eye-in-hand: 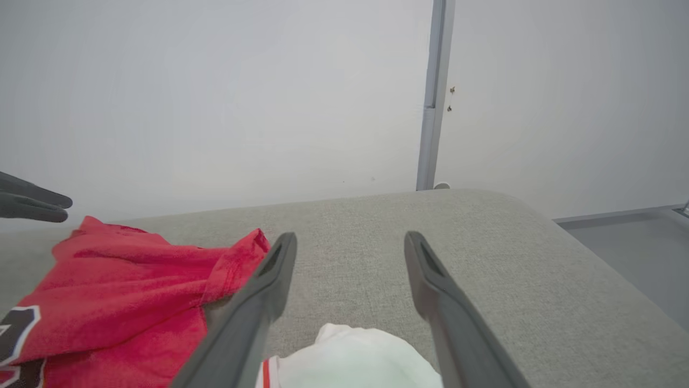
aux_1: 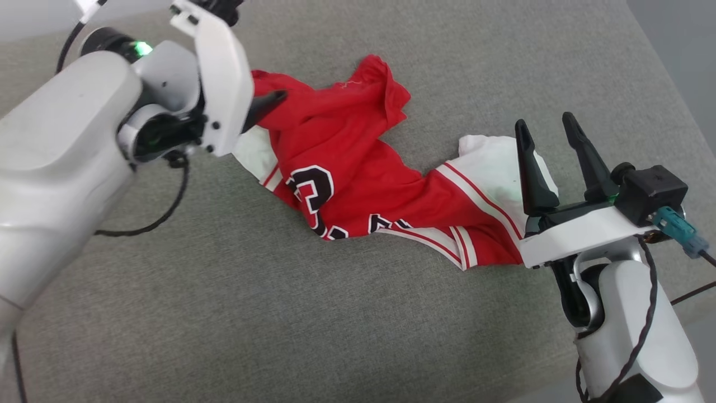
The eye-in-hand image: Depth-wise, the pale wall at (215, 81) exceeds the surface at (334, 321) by 24 centimetres.
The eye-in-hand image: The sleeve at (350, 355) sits 15 centimetres from the camera.
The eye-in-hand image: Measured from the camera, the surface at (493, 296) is 24 centimetres away.
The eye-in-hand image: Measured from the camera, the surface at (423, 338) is 20 centimetres away.
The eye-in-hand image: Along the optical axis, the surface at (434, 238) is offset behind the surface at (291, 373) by 16 centimetres.
